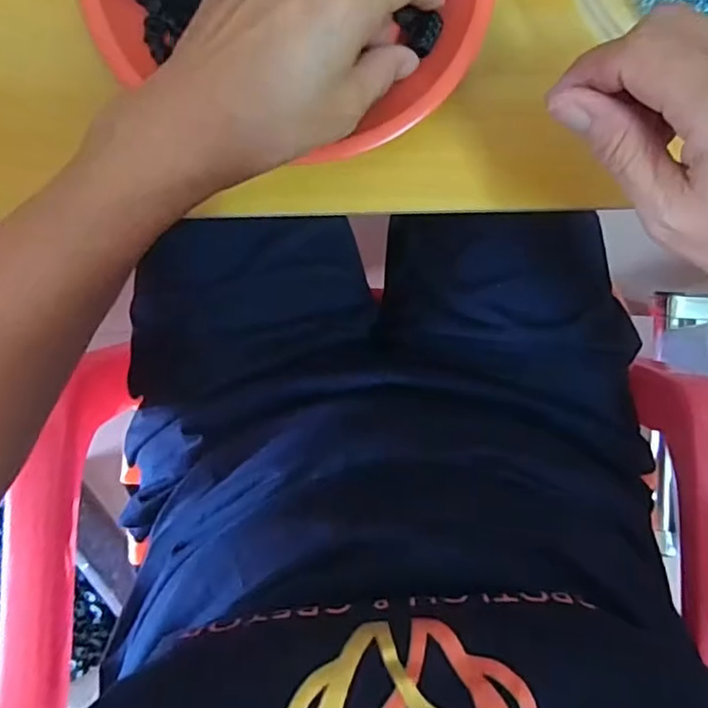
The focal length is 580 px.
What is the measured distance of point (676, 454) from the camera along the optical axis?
1.245 ft

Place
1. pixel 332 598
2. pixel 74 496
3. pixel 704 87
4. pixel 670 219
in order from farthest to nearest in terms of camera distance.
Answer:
1. pixel 74 496
2. pixel 332 598
3. pixel 670 219
4. pixel 704 87

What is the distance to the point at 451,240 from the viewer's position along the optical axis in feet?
1.45

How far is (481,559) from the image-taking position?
27.4cm

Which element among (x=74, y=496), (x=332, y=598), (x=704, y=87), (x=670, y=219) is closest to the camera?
(x=704, y=87)

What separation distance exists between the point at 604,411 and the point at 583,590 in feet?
0.61

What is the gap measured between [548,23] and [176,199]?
214mm

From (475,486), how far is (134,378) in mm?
263

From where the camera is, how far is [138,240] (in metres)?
0.23

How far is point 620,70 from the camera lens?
7.47 inches

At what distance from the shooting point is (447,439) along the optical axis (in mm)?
341

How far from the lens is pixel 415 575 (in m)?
0.27

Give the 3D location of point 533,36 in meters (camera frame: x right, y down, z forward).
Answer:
(0.095, -0.169, 0.286)

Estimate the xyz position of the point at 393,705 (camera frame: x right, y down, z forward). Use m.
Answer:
(0.014, 0.112, 0.202)

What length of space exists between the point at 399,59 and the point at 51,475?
30.2 centimetres

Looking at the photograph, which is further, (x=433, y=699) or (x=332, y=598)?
(x=332, y=598)

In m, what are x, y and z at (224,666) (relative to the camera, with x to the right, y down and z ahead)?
(-0.049, 0.119, 0.245)

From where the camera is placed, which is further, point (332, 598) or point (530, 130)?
point (530, 130)

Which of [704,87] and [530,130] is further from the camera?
[530,130]

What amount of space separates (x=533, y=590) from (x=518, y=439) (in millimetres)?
111

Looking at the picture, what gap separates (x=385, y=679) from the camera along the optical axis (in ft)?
0.68

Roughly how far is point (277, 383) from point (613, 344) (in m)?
0.25

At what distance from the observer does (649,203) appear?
0.20 m
